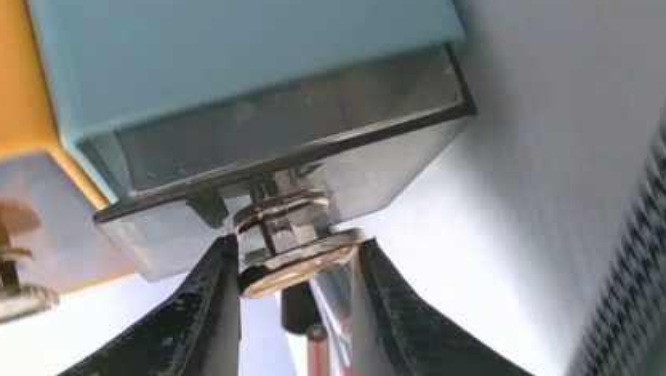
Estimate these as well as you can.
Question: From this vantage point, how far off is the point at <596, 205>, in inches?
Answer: 4.1 in

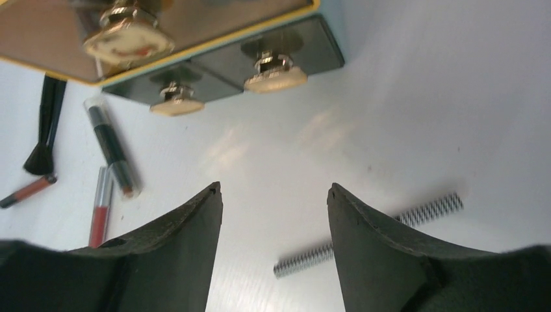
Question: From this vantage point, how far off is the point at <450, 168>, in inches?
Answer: 6.6 in

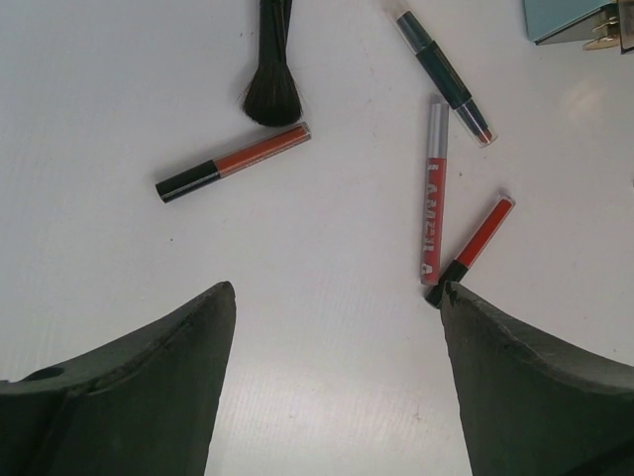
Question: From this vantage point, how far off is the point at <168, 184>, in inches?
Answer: 10.5 in

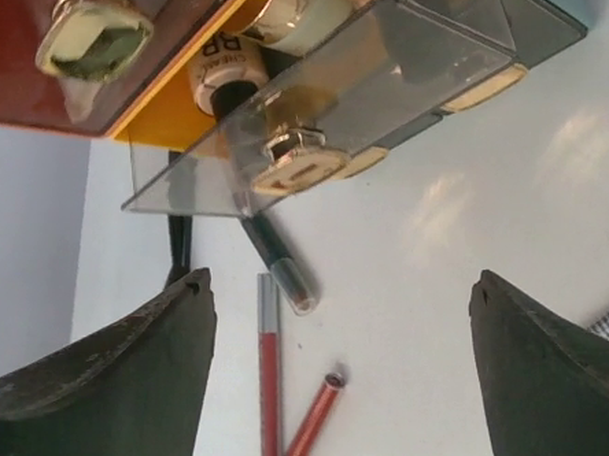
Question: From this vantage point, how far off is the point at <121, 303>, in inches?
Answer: 23.7 in

